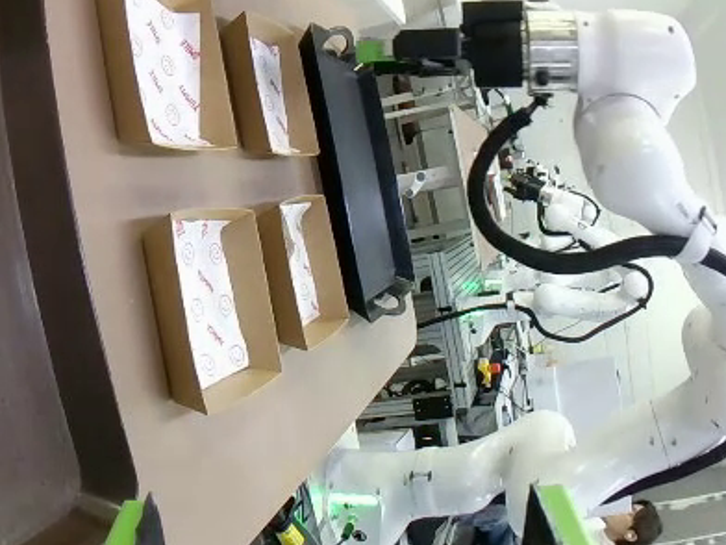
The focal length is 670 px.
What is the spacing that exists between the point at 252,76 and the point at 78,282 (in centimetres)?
34.7

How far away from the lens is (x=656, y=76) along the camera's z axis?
0.606m

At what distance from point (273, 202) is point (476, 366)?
84.54 inches

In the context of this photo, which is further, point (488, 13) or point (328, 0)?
point (328, 0)

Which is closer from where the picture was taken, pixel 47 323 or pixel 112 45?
pixel 47 323

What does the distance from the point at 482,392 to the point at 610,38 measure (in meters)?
2.223

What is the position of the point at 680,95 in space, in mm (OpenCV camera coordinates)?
(327, -182, 622)

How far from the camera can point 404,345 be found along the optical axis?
1.037m

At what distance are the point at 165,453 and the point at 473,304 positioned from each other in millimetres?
2261

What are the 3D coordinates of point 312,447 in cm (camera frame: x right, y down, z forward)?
(-5.1, 17.8, 66.5)

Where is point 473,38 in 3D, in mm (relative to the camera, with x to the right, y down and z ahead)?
(108, -228, 622)

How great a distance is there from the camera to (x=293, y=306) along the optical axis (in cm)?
63.5

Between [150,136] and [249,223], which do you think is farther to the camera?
[249,223]

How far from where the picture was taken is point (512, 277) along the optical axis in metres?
2.887

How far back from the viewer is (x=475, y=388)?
2.674 metres

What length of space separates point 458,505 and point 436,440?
1748mm

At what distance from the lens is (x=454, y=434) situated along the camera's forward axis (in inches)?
105.23

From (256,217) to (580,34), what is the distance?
0.362 m

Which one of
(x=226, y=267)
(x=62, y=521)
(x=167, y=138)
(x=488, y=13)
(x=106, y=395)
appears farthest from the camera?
(x=488, y=13)

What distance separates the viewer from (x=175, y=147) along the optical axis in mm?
494

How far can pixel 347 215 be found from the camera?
0.818 m

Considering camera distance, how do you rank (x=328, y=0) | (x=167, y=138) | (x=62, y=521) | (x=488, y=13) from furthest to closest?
(x=328, y=0)
(x=488, y=13)
(x=167, y=138)
(x=62, y=521)

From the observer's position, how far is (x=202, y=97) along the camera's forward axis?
56.5cm
